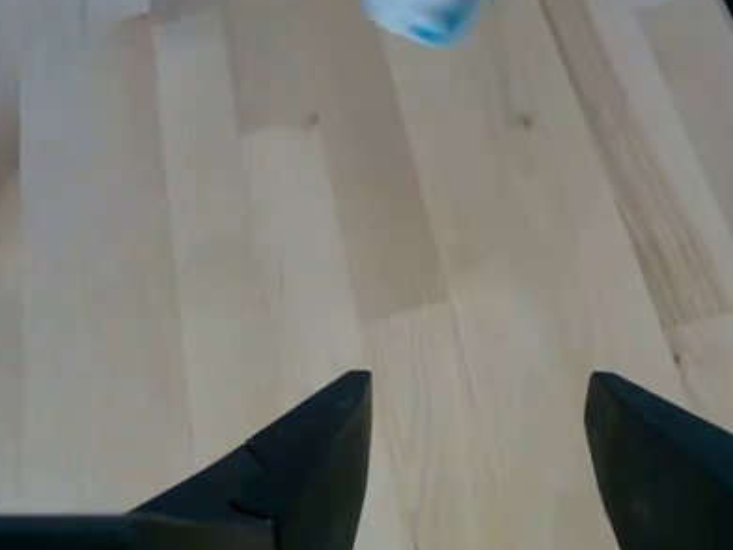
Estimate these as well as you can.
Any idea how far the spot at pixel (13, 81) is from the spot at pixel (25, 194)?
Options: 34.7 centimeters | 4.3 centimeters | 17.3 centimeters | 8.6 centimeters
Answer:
8.6 centimeters
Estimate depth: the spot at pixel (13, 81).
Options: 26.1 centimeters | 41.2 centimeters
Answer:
41.2 centimeters
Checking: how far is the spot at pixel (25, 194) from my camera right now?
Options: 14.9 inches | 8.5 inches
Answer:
14.9 inches
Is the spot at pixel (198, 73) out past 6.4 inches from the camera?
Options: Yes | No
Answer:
Yes
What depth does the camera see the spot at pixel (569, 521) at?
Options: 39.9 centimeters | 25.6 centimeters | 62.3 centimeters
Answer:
25.6 centimeters
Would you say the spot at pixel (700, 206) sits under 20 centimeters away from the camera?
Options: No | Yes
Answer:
No
